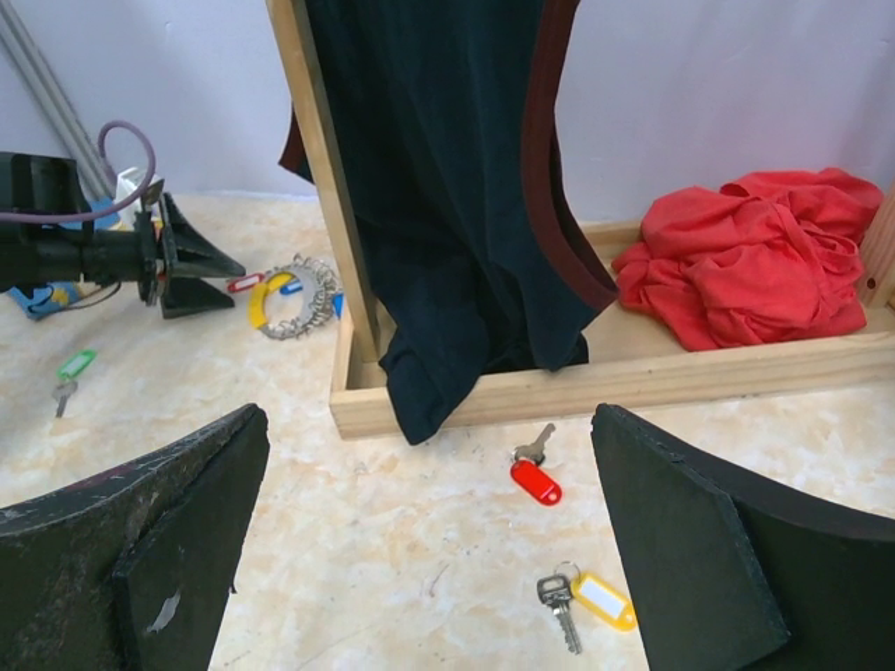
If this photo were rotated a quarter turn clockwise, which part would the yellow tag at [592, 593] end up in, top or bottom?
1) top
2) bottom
2
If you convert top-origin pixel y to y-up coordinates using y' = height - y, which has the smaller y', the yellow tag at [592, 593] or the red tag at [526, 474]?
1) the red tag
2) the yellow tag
2
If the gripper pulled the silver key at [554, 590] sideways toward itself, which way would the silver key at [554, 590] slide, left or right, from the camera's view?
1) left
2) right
1
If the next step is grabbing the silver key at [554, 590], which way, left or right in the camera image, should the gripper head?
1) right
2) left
1
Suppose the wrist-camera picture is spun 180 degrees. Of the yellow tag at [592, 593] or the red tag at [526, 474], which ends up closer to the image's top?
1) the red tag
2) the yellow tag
2
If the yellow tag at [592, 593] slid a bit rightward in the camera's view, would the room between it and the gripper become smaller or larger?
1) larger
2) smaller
1
